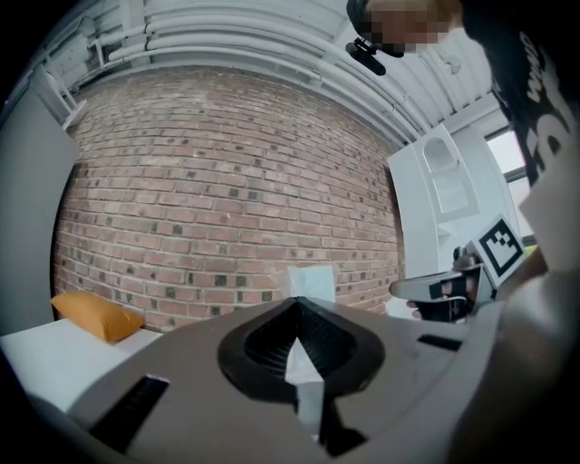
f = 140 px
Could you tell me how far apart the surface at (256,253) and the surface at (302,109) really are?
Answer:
1055 millimetres
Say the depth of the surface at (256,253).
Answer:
526 millimetres
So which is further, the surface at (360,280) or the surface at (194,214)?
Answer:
the surface at (360,280)
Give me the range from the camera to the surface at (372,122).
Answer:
1221 millimetres
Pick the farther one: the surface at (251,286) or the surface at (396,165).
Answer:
the surface at (396,165)
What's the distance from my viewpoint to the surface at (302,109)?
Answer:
808 millimetres
